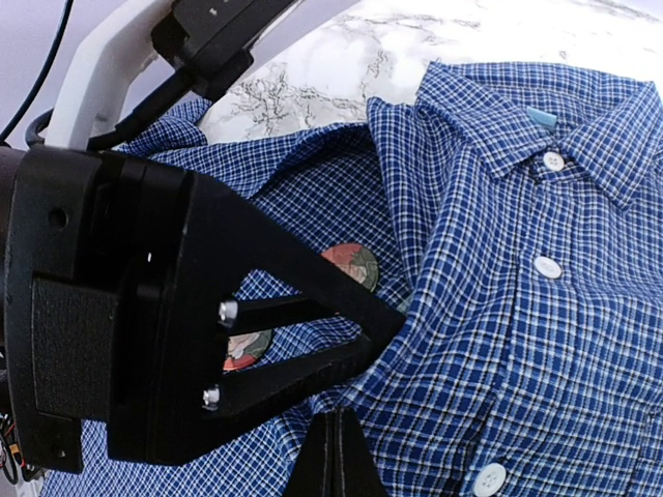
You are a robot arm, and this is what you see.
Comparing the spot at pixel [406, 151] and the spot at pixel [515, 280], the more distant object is the spot at pixel [406, 151].
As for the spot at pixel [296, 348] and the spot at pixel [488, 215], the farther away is the spot at pixel [296, 348].
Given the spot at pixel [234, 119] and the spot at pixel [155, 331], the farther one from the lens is the spot at pixel [234, 119].
